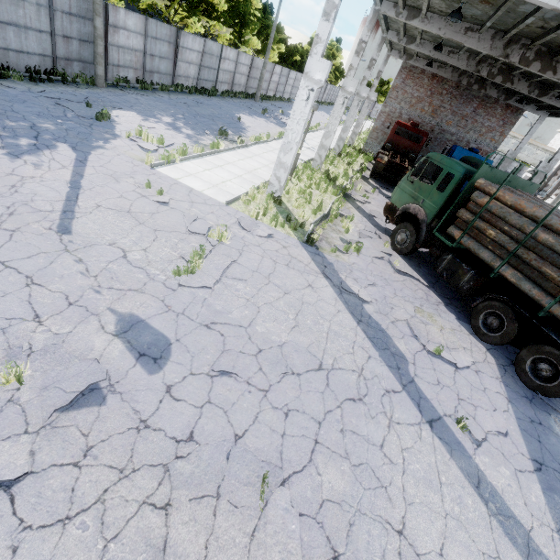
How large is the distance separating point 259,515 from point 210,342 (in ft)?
8.91

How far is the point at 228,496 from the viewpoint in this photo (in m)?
3.77

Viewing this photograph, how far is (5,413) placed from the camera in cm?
370

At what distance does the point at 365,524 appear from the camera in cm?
400

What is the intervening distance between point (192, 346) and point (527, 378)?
8384 mm

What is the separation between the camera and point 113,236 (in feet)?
22.7

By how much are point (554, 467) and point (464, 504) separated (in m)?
2.77

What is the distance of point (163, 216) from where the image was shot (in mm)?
8223

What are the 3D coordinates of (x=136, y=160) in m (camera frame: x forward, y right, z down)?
(10.43, -5.10, -4.24)

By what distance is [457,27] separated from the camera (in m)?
12.6

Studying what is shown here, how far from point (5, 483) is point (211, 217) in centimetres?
716

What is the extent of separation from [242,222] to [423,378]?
6559 millimetres

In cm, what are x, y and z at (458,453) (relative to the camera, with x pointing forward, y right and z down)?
(534, 326, 315)

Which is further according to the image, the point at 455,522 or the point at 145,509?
the point at 455,522

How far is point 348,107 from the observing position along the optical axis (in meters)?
77.8

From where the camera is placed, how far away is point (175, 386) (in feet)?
15.2

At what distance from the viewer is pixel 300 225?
10438 mm

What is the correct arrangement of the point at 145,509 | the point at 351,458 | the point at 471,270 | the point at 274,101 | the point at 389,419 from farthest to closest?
the point at 274,101 → the point at 471,270 → the point at 389,419 → the point at 351,458 → the point at 145,509

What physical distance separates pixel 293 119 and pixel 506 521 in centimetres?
1147

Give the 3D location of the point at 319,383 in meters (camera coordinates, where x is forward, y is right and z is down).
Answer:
(5.54, 0.75, 1.94)

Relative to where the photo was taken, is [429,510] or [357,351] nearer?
[429,510]

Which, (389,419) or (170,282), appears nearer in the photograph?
(389,419)

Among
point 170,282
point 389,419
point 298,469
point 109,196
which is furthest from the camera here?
point 109,196
